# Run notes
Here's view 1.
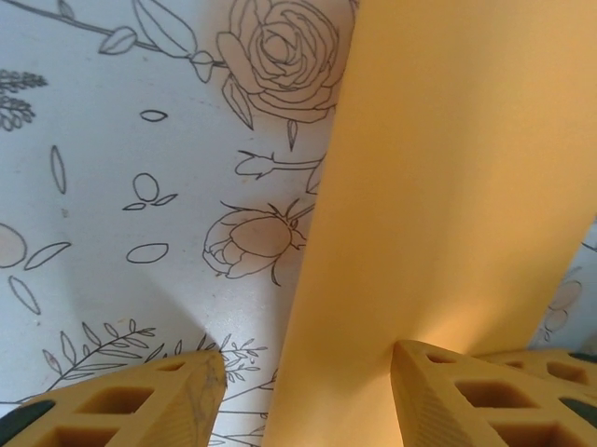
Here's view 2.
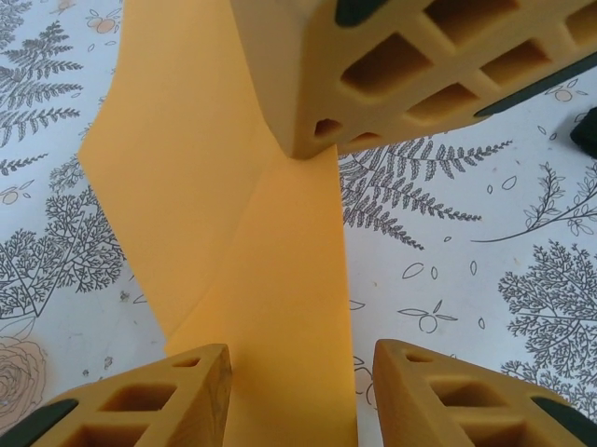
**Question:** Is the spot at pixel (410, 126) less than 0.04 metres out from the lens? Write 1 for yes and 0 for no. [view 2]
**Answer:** 0

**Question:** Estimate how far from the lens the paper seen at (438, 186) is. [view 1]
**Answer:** The paper seen at (438, 186) sits about 0.083 metres away.

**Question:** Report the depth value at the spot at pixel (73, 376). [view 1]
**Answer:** That's 0.082 metres.

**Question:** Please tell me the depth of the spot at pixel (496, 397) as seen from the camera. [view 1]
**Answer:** Roughly 0.071 metres.

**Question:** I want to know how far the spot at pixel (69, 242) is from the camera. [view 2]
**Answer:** Depth: 0.167 metres.

